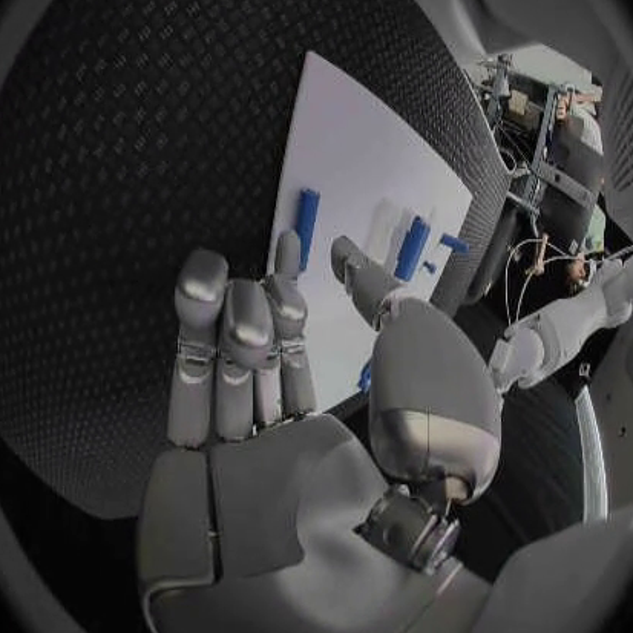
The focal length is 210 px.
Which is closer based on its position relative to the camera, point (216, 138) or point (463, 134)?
point (216, 138)

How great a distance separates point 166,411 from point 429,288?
0.452 m

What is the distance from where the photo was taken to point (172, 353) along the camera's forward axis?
0.153 metres

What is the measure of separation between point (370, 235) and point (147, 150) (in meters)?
0.195

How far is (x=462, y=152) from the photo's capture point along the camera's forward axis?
0.734 feet

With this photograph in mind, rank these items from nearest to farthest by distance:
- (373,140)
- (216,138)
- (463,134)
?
(216,138) < (373,140) < (463,134)

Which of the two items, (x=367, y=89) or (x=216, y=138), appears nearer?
(x=216, y=138)

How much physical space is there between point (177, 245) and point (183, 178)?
0.036 meters

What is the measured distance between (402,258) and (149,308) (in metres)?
0.248

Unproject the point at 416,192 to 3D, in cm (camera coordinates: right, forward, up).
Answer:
(11.7, 20.5, 11.5)

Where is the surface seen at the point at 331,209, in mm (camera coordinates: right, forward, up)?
(13, 160, 71)

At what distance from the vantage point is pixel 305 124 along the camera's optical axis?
0.112 metres

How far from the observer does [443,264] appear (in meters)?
0.365

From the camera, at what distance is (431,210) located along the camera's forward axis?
9.49 inches

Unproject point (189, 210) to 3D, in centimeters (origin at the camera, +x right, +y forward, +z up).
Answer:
(-8.1, 10.8, 5.2)

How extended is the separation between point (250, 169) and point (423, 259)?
0.901 feet

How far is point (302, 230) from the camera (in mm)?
138

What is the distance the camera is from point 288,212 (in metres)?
0.141

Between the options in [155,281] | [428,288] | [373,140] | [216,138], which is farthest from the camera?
[428,288]

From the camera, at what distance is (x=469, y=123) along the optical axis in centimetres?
20.0

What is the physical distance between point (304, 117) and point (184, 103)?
75 mm

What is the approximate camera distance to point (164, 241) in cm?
10.8
